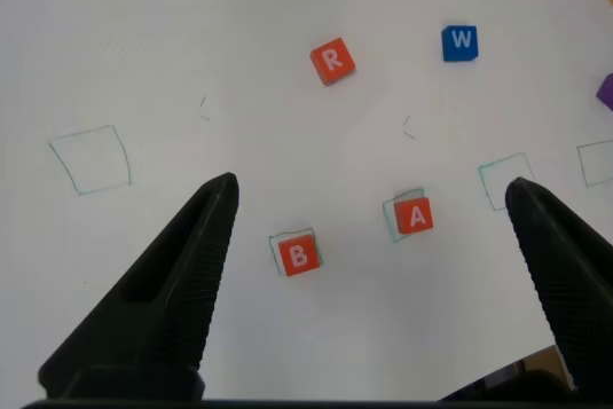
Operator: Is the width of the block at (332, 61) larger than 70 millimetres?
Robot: no
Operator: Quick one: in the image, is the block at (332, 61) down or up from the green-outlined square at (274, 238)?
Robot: up
